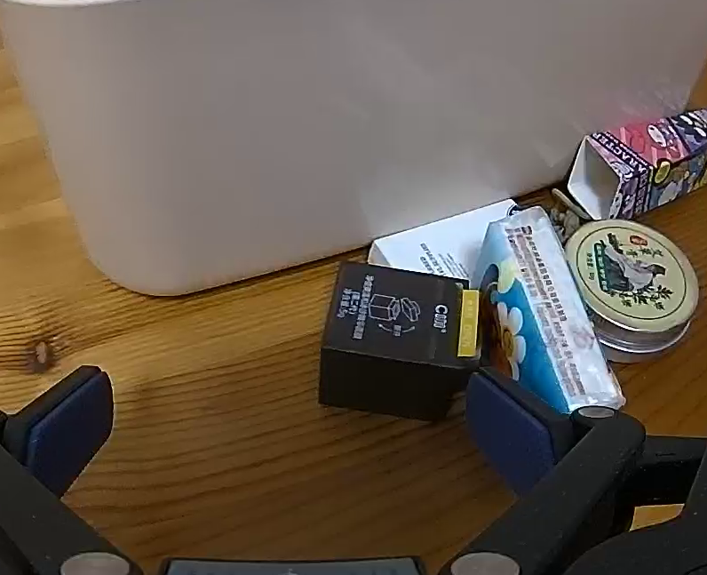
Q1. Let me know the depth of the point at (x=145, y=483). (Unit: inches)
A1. 7.1 inches

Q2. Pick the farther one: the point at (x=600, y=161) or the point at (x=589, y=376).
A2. the point at (x=600, y=161)

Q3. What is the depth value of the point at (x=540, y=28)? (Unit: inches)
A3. 7.0 inches

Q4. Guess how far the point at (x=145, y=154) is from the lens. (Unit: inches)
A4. 6.3 inches

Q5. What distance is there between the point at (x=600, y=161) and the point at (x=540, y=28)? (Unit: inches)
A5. 2.9 inches

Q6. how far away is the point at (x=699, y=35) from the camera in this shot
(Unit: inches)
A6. 8.9 inches

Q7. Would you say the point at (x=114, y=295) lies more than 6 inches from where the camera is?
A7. yes

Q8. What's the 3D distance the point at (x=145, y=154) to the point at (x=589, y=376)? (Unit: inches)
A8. 5.0 inches

